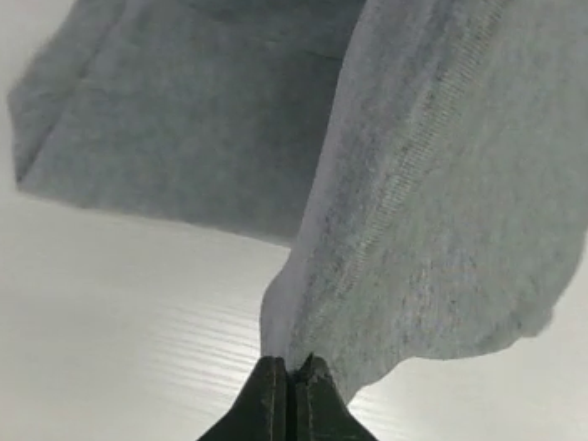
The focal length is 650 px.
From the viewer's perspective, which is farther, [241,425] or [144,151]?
[144,151]

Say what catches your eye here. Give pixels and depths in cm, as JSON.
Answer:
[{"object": "cloth", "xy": [450, 172], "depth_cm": 27.9}]

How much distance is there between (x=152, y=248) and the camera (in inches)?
11.86

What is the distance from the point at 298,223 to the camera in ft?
0.989

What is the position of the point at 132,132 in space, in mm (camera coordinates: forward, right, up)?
(287, -70, 38)

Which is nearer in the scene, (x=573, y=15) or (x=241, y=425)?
(x=241, y=425)

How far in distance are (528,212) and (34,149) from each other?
8.76 inches

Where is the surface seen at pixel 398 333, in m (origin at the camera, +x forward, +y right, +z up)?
(0.306, 0.049, -0.053)

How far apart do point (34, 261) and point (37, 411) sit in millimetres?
79

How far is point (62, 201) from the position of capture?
294mm

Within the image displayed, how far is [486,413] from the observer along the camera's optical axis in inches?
13.15

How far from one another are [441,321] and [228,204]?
11.5 centimetres

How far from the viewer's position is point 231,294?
309mm

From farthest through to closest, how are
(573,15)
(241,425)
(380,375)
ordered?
(380,375) → (573,15) → (241,425)

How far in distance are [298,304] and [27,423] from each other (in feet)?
0.777

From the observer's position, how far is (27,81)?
28.0 cm

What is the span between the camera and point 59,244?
0.299 m

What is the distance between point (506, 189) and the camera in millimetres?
291
